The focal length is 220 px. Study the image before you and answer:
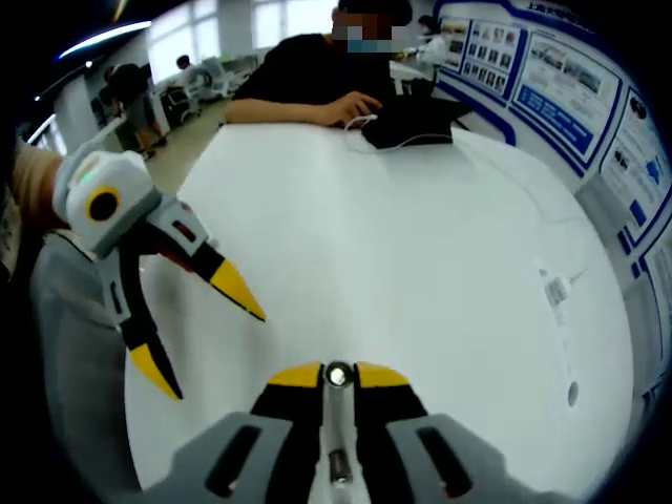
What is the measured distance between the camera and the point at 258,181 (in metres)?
0.308

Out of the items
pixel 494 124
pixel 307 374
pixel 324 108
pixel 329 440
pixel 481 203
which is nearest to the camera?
pixel 307 374

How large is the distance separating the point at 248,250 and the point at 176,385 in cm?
16.6

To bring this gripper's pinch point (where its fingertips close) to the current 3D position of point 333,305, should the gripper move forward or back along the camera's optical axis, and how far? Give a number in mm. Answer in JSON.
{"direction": "forward", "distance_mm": 84}

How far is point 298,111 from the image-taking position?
41.3 cm

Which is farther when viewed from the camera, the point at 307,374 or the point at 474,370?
the point at 474,370

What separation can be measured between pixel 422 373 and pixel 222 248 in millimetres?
255

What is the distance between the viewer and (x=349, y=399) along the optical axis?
0.162 m

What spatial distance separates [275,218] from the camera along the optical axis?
267 mm

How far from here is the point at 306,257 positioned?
0.238 metres

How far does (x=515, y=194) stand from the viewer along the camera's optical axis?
0.348 metres

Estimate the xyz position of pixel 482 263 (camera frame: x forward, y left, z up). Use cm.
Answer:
(24.6, -18.6, -0.4)

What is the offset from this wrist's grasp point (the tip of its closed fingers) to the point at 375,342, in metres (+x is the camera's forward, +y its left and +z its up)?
(0.065, -0.029, -0.014)

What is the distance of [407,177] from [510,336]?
0.277 metres

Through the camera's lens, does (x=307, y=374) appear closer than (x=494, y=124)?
Yes

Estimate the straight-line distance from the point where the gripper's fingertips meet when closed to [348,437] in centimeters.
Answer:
8.9

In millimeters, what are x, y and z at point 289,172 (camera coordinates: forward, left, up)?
(321, 78, 136)

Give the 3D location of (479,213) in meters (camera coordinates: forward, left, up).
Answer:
(0.297, -0.223, 0.074)

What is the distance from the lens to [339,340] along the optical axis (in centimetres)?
19.1

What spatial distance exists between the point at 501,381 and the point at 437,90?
415.3 centimetres

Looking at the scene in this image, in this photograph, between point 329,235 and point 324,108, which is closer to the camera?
point 329,235

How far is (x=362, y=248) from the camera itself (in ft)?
0.813

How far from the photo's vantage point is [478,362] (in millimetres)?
178

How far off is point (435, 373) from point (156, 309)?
30.6cm

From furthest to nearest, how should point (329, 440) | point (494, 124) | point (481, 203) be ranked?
1. point (494, 124)
2. point (481, 203)
3. point (329, 440)

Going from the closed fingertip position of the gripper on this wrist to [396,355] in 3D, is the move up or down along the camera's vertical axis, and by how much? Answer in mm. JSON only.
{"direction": "down", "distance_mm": 26}

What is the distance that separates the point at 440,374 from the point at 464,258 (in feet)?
0.478
